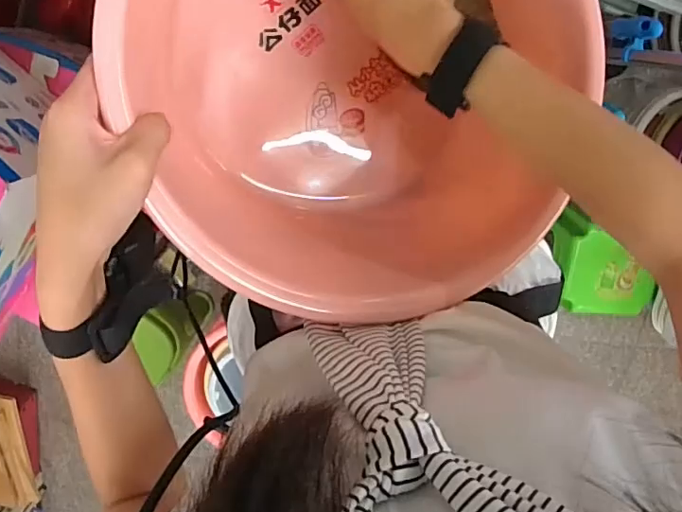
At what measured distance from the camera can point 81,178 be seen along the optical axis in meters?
0.27

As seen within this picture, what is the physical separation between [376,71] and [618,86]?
66.1 centimetres

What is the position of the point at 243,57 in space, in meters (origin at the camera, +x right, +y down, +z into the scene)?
(-0.073, -0.152, 0.423)

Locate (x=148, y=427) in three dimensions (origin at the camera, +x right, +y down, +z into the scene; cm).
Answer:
(-12.7, 12.1, 37.1)

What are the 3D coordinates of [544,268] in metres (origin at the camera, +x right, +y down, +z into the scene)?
(0.169, 0.013, 0.460)

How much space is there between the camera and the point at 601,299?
50.80 inches

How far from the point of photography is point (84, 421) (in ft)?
1.07

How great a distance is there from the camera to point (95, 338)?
297 mm

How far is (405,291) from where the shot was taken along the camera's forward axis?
1.264ft

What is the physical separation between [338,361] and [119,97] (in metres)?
0.19

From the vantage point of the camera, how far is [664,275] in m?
0.30

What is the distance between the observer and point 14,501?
1.39m

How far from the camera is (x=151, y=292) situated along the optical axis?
319 millimetres

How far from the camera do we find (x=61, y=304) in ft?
0.91
